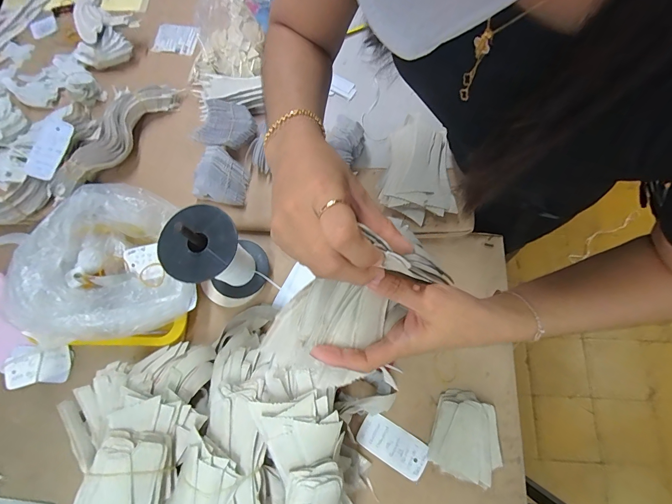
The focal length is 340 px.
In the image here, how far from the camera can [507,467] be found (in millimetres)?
495

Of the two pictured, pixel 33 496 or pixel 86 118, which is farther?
pixel 86 118

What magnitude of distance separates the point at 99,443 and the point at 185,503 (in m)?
0.13

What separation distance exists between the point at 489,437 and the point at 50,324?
63.0cm

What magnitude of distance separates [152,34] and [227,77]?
0.743 ft

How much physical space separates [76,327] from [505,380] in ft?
2.06

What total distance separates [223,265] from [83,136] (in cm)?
41.3

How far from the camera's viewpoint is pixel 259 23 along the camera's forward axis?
0.66 meters

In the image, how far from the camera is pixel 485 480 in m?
0.46

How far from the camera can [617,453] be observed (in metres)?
1.13

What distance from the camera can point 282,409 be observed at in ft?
1.34

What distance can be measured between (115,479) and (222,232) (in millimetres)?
316

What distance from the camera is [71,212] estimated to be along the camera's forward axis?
1.696 feet

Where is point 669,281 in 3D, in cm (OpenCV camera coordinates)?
(27.9, 2.5, 28.7)

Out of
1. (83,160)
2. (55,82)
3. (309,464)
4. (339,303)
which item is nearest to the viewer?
(339,303)

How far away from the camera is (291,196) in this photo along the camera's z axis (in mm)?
223

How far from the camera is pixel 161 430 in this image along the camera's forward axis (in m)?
0.44

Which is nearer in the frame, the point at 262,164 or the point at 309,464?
the point at 309,464

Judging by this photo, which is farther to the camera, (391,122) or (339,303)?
(391,122)

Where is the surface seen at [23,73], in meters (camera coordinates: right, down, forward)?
(-0.623, -0.356, 0.684)

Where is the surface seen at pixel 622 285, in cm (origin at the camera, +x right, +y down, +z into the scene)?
(24.9, 2.9, 29.9)

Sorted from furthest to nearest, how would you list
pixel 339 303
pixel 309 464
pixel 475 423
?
1. pixel 475 423
2. pixel 309 464
3. pixel 339 303

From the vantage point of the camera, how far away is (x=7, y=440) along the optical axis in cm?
52.8
